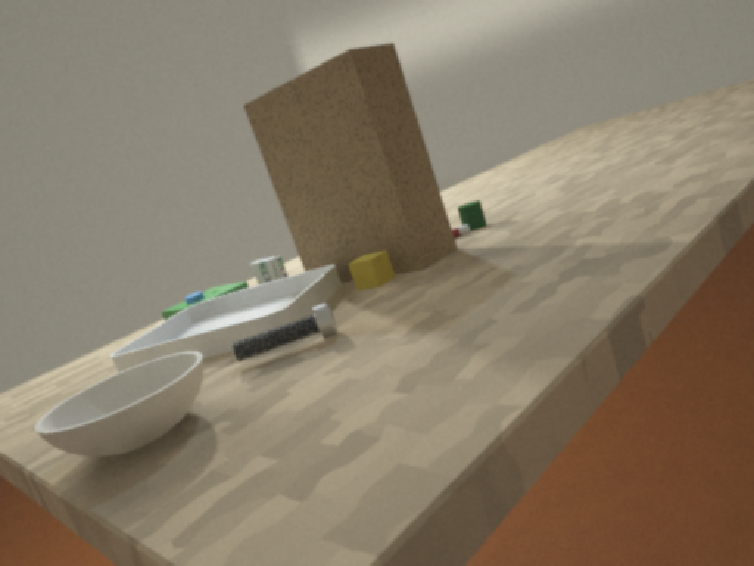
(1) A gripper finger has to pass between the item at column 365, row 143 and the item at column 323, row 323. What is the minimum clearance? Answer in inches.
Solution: About 5.2 in
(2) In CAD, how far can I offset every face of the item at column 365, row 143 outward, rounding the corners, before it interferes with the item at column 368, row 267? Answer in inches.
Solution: About 0.3 in
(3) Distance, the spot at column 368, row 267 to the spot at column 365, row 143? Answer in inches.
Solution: About 4.4 in
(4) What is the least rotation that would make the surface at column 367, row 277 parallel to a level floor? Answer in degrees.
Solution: About 89 deg
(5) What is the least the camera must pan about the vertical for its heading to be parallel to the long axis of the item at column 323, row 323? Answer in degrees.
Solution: About 88 deg
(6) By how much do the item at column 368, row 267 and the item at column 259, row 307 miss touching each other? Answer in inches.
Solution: About 1.2 in
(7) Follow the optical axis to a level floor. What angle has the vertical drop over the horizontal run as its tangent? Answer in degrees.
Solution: About 12 deg
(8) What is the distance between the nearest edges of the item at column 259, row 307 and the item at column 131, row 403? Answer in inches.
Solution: About 3.4 in
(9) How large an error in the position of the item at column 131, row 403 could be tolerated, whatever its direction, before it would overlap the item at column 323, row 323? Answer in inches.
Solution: About 1.5 in
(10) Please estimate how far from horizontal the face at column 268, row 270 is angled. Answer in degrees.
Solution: About 90 deg
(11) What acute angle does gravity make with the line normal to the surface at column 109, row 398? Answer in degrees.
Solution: About 61 deg
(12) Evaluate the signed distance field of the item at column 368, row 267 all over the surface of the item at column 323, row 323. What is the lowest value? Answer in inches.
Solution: About 4.0 in
